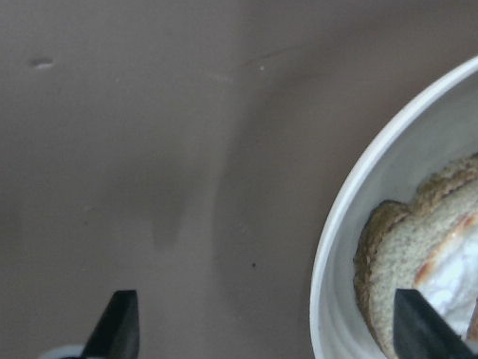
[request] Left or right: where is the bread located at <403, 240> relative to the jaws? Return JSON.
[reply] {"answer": "right"}
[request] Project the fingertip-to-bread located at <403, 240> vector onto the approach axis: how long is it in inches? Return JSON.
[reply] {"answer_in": 0.7}
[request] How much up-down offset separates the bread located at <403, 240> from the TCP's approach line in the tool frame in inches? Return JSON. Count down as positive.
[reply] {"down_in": -0.7}
